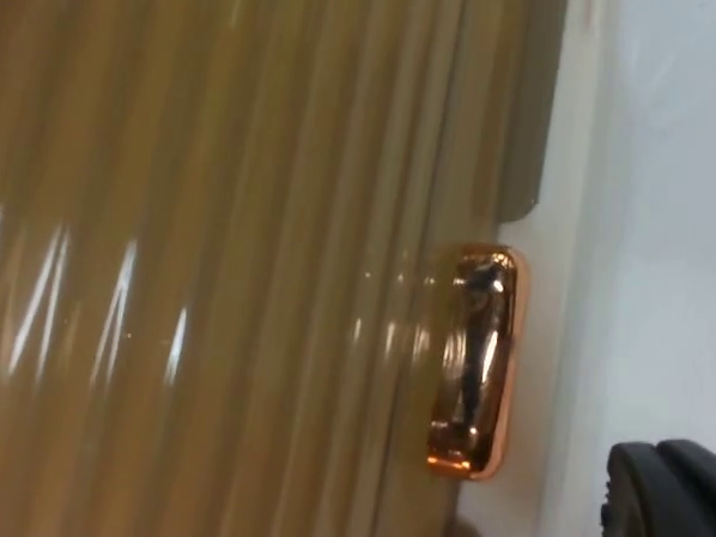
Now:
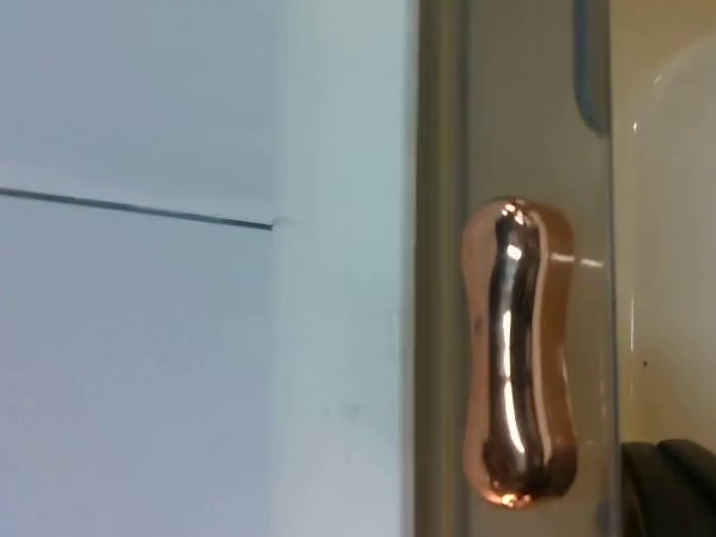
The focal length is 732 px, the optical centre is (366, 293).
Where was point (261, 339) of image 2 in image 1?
out of view
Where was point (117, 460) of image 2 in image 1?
out of view
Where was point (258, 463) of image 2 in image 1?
out of view
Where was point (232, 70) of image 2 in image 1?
out of view
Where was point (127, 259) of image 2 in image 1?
out of view
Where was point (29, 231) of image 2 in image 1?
out of view
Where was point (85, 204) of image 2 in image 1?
out of view
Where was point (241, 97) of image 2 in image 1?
out of view
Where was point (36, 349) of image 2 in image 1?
out of view
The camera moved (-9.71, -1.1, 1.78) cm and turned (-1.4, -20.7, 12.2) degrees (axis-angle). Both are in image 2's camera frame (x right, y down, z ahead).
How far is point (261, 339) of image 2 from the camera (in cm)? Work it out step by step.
Same point in image 1: out of view, so can't triangulate
Estimated depth ≈ 41.0 cm
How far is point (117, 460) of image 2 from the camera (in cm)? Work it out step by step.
Same point in image 1: out of view, so can't triangulate
Estimated depth ≈ 37.2 cm
